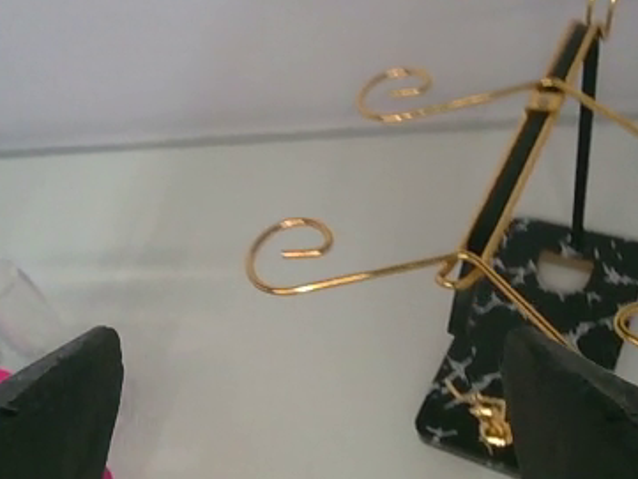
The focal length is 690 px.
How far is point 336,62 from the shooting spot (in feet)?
2.785

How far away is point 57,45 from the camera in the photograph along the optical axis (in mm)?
905

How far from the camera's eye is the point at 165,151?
966 millimetres

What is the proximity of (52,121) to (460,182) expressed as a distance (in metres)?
0.604

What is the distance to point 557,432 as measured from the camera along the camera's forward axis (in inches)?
4.51

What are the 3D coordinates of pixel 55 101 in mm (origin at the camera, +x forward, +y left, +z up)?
(984, 375, 196)

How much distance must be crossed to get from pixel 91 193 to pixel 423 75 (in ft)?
1.540

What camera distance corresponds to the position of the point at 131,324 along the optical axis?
30.21 inches

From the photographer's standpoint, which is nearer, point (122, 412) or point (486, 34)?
point (122, 412)

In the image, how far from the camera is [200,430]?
0.659 meters

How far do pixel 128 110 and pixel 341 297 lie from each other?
451 millimetres

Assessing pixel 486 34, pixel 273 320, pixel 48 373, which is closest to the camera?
pixel 48 373

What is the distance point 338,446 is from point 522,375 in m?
0.507

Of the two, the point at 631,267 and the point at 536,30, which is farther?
the point at 536,30

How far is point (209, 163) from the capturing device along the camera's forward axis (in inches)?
36.38

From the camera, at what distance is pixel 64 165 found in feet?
3.279

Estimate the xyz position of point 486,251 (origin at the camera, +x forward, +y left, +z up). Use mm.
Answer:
(369, -90, -7)

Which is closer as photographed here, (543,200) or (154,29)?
(543,200)

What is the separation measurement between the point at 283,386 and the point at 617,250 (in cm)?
34.8

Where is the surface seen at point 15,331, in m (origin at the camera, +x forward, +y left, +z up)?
(0.565, 0.251, -0.076)

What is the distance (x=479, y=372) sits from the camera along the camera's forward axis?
61.1 cm

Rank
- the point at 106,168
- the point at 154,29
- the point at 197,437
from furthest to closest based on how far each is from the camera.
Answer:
the point at 106,168 → the point at 154,29 → the point at 197,437

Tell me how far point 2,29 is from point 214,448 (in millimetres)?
621
